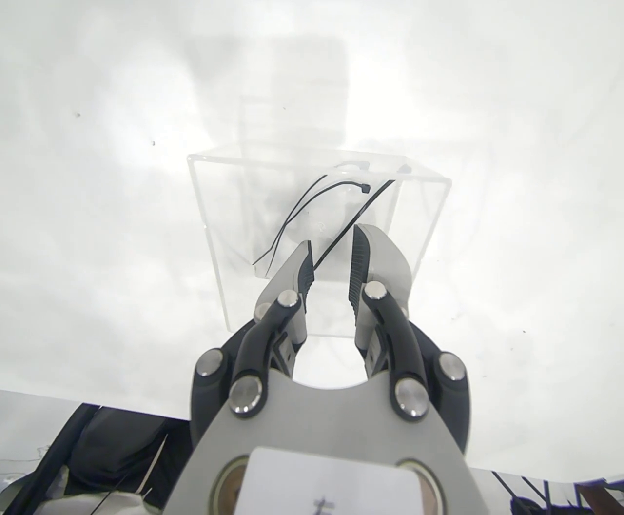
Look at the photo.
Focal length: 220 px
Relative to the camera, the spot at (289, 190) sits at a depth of 12.6 cm.
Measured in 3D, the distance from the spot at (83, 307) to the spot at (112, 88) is 17.0 cm.
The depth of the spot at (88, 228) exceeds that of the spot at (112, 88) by 3.5 cm.
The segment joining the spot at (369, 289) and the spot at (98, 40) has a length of 15.6 cm.
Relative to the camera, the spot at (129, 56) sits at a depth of 9.5 cm.
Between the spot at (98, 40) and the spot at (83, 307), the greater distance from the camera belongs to the spot at (83, 307).
